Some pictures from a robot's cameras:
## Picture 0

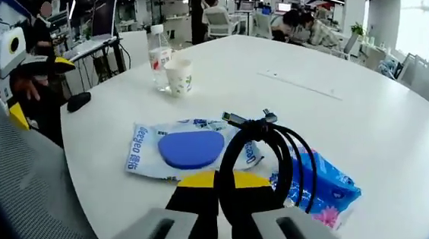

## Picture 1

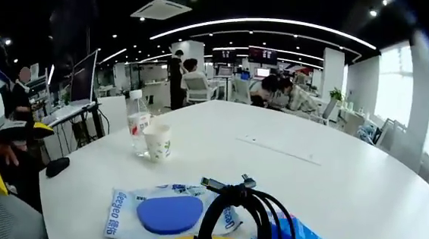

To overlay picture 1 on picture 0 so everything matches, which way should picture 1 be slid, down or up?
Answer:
up
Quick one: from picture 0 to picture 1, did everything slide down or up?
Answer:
down
